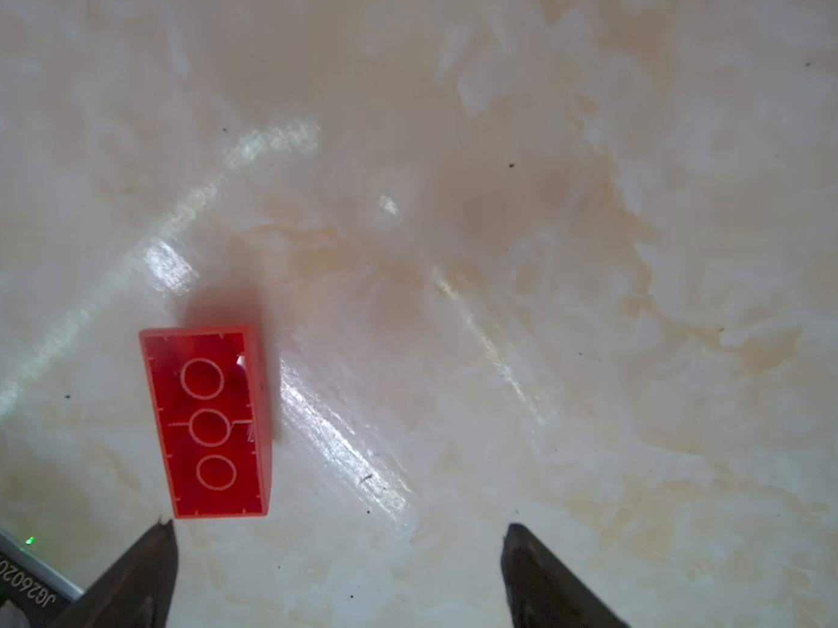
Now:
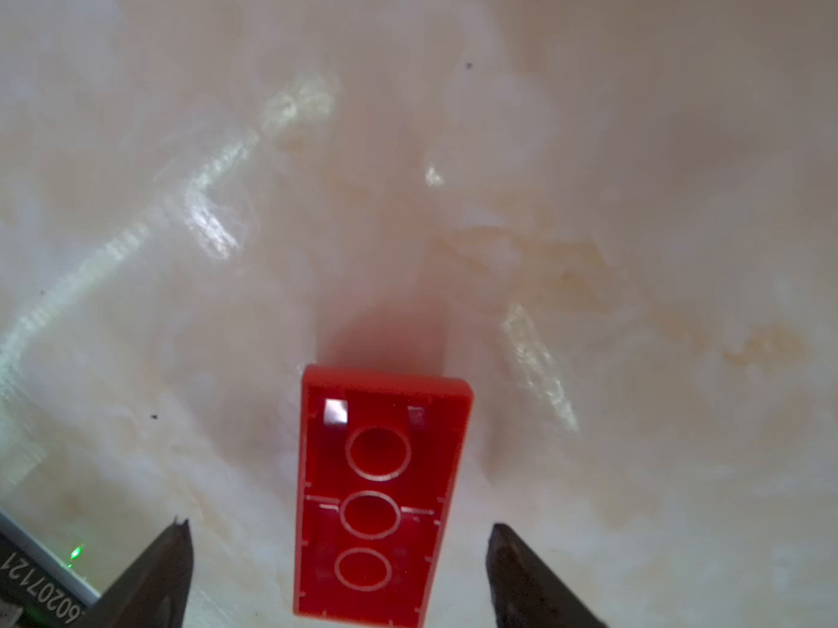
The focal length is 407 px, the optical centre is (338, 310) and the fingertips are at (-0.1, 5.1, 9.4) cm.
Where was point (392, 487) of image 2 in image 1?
[218, 403]
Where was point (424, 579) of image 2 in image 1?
[255, 468]
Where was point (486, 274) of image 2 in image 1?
[270, 255]
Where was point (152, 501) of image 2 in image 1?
[76, 469]
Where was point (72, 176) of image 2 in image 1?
out of view
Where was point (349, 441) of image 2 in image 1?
[182, 374]
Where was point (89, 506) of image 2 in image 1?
[28, 482]
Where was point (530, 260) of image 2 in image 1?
[295, 243]
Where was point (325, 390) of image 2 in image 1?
[155, 338]
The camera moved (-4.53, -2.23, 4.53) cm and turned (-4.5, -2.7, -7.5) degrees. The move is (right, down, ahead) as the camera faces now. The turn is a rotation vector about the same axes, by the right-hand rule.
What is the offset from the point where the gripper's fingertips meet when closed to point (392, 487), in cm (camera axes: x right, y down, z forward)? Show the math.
Same point in image 1: (218, 403)
Lens distortion: small
Without the rotation = (218, 403) rotated by (4.5, 2.7, 7.5) degrees = (231, 354)
Disparity in x = 231 - 392 = -161 px
Pixels from centre = 231 - 338 = -107 px
Depth = (focal length × move right - pixels from centre × move ahead) / disparity = (407 × (-4.53) - (-107) × 4.53) / (-161) = (-1843.71 - (-484.71)) / (-161) = -1359 / (-161) = 8.4 cm
Right of the camera ≈ 1.1 cm
Down from the camera ≈ 3.4 cm
From the fingertips = (right, down, depth) - fingertips = (1.1, 3.4, 8.4) - (-0.1, 5.1, 9.4) = (1.2, -1.7, -1.0) cm
Between the fingers? no
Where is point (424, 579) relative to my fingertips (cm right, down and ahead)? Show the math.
Same point in image 1: (255, 468)
Lens distortion: small
Without the rotation = (255, 468) rotated by (4.5, 2.7, 7.5) degrees = (260, 421)
Disparity in x = 260 - 424 = -164 px
Pixels from centre = 260 - 338 = -78 px
Depth = (focal length × move right - pixels from centre × move ahead) / disparity = (407 × (-4.53) - (-78) × 4.53) / (-164) = (-1843.71 - (-353.34)) / (-164) = -1490.37 / (-164) = 9.1 cm
Right of the camera ≈ 1.9 cm
Down from the camera ≈ 5.6 cm
From the fingertips = (right, down, depth) - fingertips = (1.9, 5.6, 9.1) - (-0.1, 5.1, 9.4) = (2.0, 0.5, -0.3) cm
Between the fingers? yes
